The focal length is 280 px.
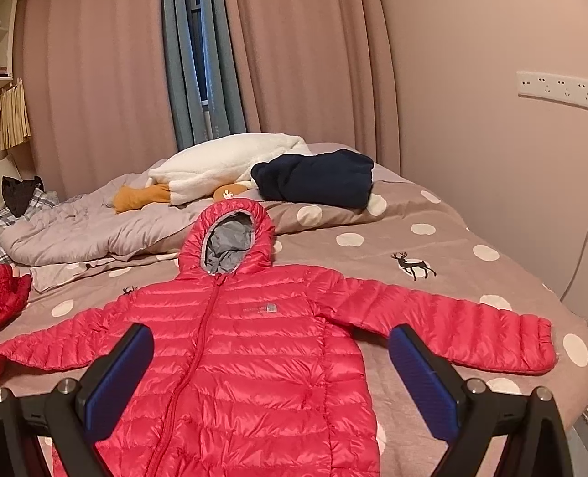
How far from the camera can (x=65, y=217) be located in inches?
33.56

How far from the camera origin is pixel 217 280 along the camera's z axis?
1.621 feet

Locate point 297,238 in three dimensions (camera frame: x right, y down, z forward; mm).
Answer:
(8, 1, 648)

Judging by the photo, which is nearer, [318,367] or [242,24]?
[318,367]

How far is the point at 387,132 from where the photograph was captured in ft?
4.46

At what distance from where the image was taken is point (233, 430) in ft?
0.74

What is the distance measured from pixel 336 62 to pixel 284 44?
0.881ft

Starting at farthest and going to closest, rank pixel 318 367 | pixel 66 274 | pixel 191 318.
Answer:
pixel 66 274, pixel 191 318, pixel 318 367

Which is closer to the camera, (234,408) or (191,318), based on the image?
(234,408)

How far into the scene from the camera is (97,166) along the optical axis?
48.29 inches

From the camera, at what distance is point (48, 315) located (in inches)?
16.93

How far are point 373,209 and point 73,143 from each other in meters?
1.56

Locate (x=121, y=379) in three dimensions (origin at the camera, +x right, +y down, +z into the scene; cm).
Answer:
(-5.8, 4.8, 7.2)

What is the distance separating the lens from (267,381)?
11.08 inches

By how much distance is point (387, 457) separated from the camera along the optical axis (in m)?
0.20

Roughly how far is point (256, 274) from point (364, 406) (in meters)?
0.31

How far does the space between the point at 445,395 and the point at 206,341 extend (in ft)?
1.11

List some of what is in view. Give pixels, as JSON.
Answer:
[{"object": "wall", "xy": [524, 176]}]
